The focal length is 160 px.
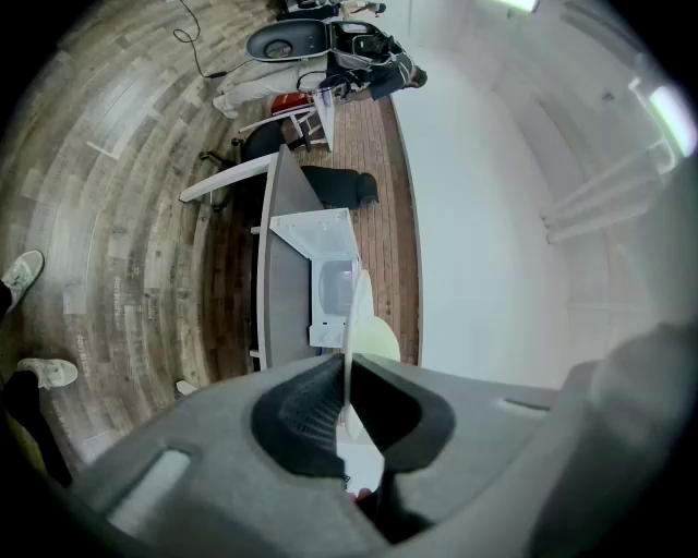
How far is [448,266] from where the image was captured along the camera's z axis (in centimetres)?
106.6

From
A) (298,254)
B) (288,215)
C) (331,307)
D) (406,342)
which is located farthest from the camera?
(406,342)

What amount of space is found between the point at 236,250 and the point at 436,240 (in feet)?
5.020

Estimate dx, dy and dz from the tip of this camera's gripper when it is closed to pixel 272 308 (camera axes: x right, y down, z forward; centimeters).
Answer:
(-25.6, 4.8, 38.4)

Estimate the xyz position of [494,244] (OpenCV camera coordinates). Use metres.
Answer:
(1.132, -0.257, 1.028)

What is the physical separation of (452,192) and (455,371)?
1.379 metres

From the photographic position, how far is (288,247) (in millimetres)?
602

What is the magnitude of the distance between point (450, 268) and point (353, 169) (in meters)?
1.174

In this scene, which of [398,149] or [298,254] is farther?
[398,149]

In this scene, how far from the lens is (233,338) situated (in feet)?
3.591

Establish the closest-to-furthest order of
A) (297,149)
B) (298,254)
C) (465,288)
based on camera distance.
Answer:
(298,254) → (465,288) → (297,149)

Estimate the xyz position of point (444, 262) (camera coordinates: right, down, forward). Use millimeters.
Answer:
(674, -110, 1072)

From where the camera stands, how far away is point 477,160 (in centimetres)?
107.7

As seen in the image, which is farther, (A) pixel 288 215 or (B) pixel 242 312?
(B) pixel 242 312

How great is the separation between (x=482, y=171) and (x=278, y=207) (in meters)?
1.673

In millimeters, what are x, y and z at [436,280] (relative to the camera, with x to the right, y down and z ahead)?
(610, 22, 1072)

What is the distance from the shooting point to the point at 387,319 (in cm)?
122.2

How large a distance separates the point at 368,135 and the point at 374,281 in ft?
4.814

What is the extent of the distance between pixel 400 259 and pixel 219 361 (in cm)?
156.0

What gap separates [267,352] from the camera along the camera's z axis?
473 mm

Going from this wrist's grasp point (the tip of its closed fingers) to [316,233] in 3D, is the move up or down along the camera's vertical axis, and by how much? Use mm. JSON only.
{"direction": "up", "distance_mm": 193}

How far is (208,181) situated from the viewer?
0.603 metres

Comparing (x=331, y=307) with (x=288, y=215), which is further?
(x=331, y=307)

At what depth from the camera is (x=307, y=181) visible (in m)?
0.745

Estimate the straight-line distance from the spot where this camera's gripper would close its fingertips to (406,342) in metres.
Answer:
1.249

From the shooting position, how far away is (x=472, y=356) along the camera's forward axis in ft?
3.274

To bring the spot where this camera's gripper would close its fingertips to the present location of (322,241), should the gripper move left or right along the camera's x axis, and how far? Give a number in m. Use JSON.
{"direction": "left", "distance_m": 0.105}
